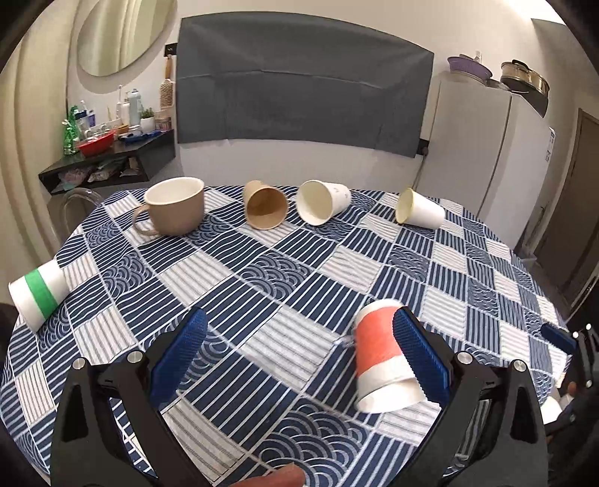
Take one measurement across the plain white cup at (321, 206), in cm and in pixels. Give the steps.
Real size ≈ 7.1 cm
Endpoints: (319, 225), (326, 182)
Size in pixels = √((326 - 319)² + (225 - 182)²) = 44 px
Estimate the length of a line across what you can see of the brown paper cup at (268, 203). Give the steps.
Real size ≈ 7.0 cm
Endpoints: (244, 206), (287, 202)
Size in pixels = √((287 - 244)² + (206 - 202)²) = 43 px
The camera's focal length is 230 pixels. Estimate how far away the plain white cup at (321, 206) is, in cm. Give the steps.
Depth = focal length · real size / size in pixels = 230 · 7.1 / 44 = 37.1 cm
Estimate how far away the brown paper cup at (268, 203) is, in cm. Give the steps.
Depth = focal length · real size / size in pixels = 230 · 7.0 / 43 = 37.4 cm
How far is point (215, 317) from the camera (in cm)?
22.5
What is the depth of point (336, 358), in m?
0.202
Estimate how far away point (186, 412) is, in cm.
13.8
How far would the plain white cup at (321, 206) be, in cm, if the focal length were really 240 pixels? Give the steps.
Depth = focal length · real size / size in pixels = 240 · 7.1 / 44 = 38.7 cm
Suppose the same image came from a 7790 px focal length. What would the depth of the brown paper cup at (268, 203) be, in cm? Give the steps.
Depth = focal length · real size / size in pixels = 7790 · 7.0 / 43 = 1268.1 cm
